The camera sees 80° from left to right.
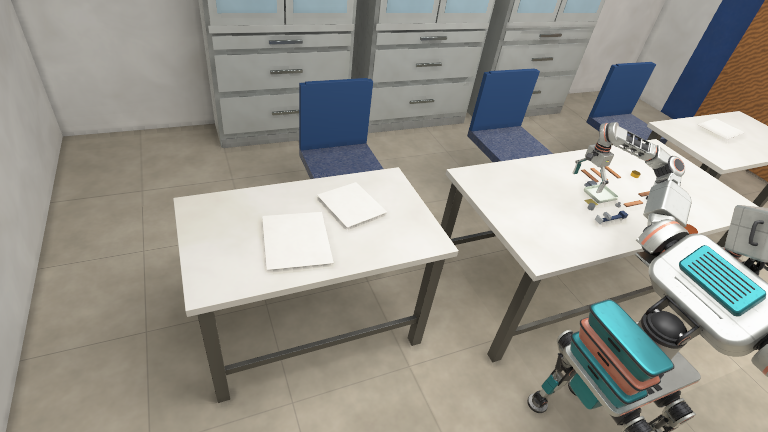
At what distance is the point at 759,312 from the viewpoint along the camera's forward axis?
151.0 centimetres

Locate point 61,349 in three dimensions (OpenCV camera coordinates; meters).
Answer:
(-1.540, 0.637, 2.186)

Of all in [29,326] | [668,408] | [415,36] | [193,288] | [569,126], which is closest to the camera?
[193,288]

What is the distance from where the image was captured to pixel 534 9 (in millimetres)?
3893

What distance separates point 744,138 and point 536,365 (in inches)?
90.95

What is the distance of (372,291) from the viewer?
2686 millimetres

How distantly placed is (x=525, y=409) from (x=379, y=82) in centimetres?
268.3

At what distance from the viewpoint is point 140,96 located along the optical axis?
11.568 ft

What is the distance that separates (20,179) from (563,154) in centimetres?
307.8

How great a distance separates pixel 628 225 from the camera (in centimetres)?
226.5

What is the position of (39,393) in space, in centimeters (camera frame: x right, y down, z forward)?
(-151.8, 78.2, 201.7)

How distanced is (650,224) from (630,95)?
227.5cm

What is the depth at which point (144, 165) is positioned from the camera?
3343mm

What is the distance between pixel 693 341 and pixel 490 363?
1.28 metres

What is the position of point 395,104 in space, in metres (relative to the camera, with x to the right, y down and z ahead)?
(0.100, -0.969, 3.977)

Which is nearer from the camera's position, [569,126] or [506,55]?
[506,55]

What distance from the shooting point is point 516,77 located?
313.4cm

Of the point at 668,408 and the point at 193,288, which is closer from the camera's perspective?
the point at 193,288

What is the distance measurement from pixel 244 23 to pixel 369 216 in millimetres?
1877

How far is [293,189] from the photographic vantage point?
217.0 centimetres

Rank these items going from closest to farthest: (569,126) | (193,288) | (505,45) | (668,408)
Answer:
(193,288), (668,408), (505,45), (569,126)

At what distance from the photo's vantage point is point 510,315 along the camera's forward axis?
2.19 m

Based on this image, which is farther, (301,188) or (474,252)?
(474,252)
